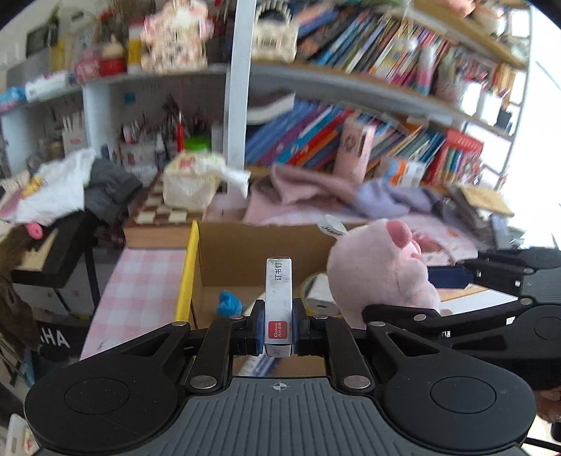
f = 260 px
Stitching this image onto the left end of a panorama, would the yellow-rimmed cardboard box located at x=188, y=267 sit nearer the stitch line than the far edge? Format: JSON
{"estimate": "no"}
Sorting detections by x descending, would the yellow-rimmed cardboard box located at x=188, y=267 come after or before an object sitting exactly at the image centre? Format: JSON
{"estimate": "after"}
